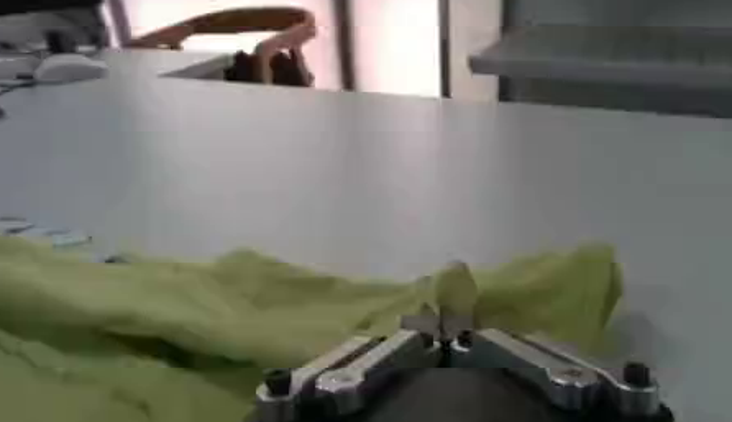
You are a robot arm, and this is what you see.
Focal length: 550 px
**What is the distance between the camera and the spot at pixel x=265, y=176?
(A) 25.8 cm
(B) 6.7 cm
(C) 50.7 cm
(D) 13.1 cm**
C

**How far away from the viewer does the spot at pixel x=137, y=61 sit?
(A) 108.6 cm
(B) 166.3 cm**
A

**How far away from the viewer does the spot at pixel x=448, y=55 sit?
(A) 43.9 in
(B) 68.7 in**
A

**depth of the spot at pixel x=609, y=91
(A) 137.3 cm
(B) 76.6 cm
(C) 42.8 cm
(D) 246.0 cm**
A

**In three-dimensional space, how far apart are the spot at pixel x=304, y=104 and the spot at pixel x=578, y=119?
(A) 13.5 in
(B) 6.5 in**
A

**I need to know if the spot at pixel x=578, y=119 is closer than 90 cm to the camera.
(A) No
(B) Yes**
B

